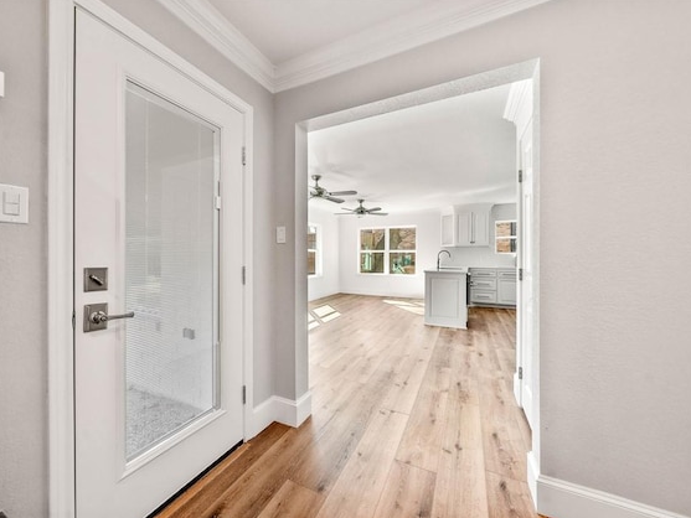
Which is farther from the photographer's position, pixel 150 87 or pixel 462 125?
pixel 462 125

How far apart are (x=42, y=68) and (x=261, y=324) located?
5.25 feet

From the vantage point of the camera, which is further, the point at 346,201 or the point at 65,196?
the point at 346,201

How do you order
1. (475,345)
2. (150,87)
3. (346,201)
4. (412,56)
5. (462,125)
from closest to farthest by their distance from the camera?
(150,87) → (412,56) → (462,125) → (475,345) → (346,201)

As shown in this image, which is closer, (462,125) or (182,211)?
(182,211)

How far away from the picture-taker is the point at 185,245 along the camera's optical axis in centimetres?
153

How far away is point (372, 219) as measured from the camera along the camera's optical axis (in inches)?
359

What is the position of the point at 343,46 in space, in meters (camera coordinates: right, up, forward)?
(-0.02, 1.31, 1.84)

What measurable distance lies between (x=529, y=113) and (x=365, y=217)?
7003 millimetres

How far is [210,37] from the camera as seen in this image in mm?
1614

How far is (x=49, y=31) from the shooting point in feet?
3.17

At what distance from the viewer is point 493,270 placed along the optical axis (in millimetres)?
7422

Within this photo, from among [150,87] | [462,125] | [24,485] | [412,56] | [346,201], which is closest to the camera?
[24,485]

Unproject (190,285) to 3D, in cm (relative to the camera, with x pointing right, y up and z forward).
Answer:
(-84, -14, 156)

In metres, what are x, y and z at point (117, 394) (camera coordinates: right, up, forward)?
(-0.95, -0.56, 1.19)

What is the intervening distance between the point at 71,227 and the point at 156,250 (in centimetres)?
37

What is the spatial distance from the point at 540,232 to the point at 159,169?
185 cm

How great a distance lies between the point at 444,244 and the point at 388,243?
179 centimetres

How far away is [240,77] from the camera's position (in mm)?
1845

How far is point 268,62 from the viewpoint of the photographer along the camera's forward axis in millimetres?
1994

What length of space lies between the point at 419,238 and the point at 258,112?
23.6 feet

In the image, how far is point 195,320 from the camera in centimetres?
159

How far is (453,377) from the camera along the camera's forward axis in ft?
10.1
